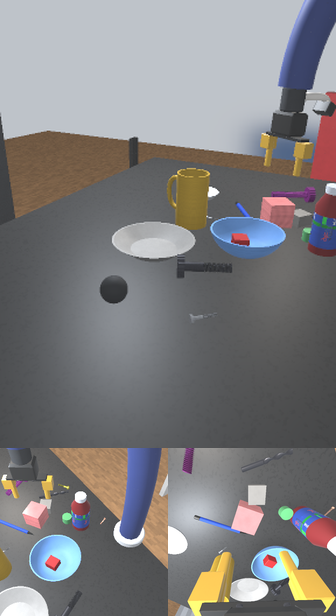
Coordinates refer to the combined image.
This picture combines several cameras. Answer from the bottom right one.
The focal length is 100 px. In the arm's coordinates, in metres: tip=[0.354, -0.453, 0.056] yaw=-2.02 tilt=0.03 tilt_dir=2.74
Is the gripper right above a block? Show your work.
Block: at (257, 494)
Going straight down, the gripper lands at: (252, 529)
Error right in the picture ≈ 0.010 m
Error up in the picture ≈ 0.066 m
Picture right, in the arm's axes = (cos(yaw), sin(yaw)) = (cos(-2.02), sin(-2.02)) = (-0.434, -0.901)
Picture up, in the arm's axes = (-sin(yaw), cos(yaw)) = (0.901, -0.434)
Move = error right * picture right + error up * picture up = 0.010 * (-0.434, -0.901) + 0.066 * (0.901, -0.434) = (0.055, -0.038) m
Target = tip + move = (0.354, -0.453) + (0.055, -0.038) = (0.409, -0.491) m
Length of the move = sqrt(0.055^2 + (-0.038)^2) = 0.067 m
Lined up (within 0.02 m)? 0.067 >= 0.02, so no
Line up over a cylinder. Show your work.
Cylinder: at (285, 513)
Going straight down, the gripper lands at: (252, 529)
Error right in the picture ≈ 0.078 m
Error up in the picture ≈ 0.023 m
Picture right, in the arm's axes = (cos(yaw), sin(yaw)) = (cos(-2.02), sin(-2.02)) = (-0.434, -0.901)
Picture up, in the arm's axes = (-sin(yaw), cos(yaw)) = (0.901, -0.434)
Move = error right * picture right + error up * picture up = 0.078 * (-0.434, -0.901) + 0.023 * (0.901, -0.434) = (-0.013, -0.080) m
Target = tip + move = (0.354, -0.453) + (-0.013, -0.080) = (0.341, -0.533) m
Length of the move = sqrt((-0.013)^2 + (-0.080)^2) = 0.081 m
Lined up already (within 0.02 m)? 0.081 >= 0.02, so no
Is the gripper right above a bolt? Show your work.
Bolt: at (222, 550)
Going straight down, the gripper lands at: (252, 529)
Error right in the picture ≈ -0.089 m
Error up in the picture ≈ -0.097 m
Picture right, in the arm's axes = (cos(yaw), sin(yaw)) = (cos(-2.02), sin(-2.02)) = (-0.434, -0.901)
Picture up, in the arm's axes = (-sin(yaw), cos(yaw)) = (0.901, -0.434)
Move = error right * picture right + error up * picture up = -0.089 * (-0.434, -0.901) + (-0.097) * (0.901, -0.434) = (-0.049, 0.122) m
Target = tip + move = (0.354, -0.453) + (-0.049, 0.122) = (0.305, -0.331) m
Length of the move = sqrt((-0.049)^2 + 0.122^2) = 0.131 m
Lined up (within 0.02 m)? 0.131 >= 0.02, so no
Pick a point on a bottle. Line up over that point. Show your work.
Bottle: at (322, 531)
Going straight down, the gripper lands at: (252, 529)
Error right in the picture ≈ 0.108 m
Error up in the picture ≈ 0.020 m, ignoring height (the point only appears below the landing spot because of the viewpoint)
Picture right, in the arm's axes = (cos(yaw), sin(yaw)) = (cos(-2.02), sin(-2.02)) = (-0.434, -0.901)
Picture up, in the arm's axes = (-sin(yaw), cos(yaw)) = (0.901, -0.434)
Move = error right * picture right + error up * picture up = 0.108 * (-0.434, -0.901) + 0.020 * (0.901, -0.434) = (-0.029, -0.106) m
Target = tip + move = (0.354, -0.453) + (-0.029, -0.106) = (0.325, -0.559) m
Length of the move = sqrt((-0.029)^2 + (-0.106)^2) = 0.110 m
Lined up already (within 0.02 m)? 0.110 >= 0.02, so no
